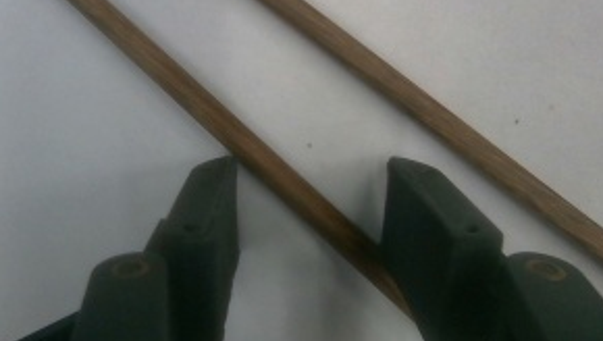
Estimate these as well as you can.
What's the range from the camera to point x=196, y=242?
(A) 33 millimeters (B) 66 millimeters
B
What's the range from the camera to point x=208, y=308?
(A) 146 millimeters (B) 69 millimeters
B
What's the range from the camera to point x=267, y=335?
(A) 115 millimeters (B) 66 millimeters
A
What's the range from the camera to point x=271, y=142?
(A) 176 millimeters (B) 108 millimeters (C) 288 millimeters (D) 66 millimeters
B
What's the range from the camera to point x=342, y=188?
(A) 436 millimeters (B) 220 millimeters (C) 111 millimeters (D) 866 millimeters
C
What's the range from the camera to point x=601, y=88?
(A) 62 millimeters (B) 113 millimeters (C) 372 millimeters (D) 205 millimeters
B
